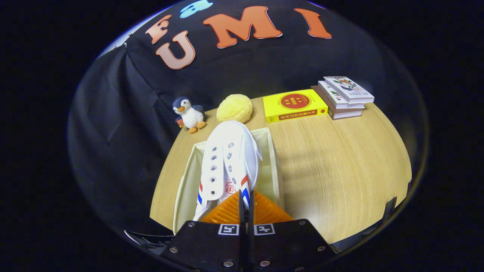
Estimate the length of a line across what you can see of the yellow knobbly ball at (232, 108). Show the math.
Actual span: about 14.8 cm
Edge pixels: (217, 108), (252, 109)
Span in the image = sqrt((252 - 217)^2 + (109 - 108)^2) = 35 px
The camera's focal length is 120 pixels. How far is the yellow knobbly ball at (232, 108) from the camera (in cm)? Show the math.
Distance from the camera = focal length * actual span / span in the image = 120 * 14.8 / 35 = 50.7 cm
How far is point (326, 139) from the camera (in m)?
0.35
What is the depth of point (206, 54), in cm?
51.0
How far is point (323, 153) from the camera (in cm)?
32.3
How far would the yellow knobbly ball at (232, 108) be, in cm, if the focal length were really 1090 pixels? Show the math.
Distance from the camera = focal length * actual span / span in the image = 1090 * 14.8 / 35 = 460.9 cm
